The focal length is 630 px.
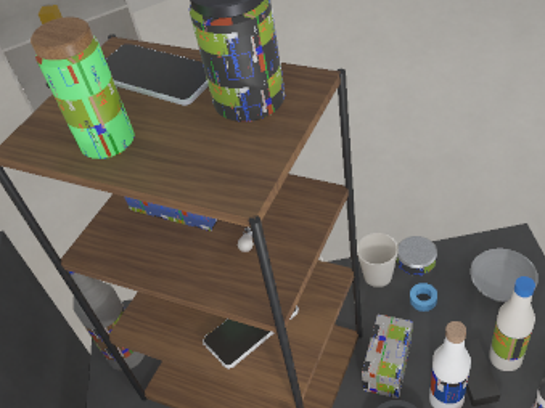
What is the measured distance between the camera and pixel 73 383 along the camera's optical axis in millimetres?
1362

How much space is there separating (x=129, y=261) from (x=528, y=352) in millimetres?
746

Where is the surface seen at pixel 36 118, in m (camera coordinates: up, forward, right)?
(0.104, 0.779, -0.284)

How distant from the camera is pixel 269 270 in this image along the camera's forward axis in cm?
66.7

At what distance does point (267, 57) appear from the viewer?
66.7 centimetres

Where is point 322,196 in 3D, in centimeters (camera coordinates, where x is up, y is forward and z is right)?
(1.0, 90.1, 7.3)

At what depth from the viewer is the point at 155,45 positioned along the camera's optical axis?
0.857 meters

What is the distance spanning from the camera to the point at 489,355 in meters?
1.136

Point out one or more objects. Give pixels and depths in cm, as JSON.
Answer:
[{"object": "phone", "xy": [158, 74], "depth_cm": 79.4}, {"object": "jar", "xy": [82, 87], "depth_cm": 63.5}]

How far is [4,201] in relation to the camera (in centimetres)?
269.2

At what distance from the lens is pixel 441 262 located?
1.298 m

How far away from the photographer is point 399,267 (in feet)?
4.259
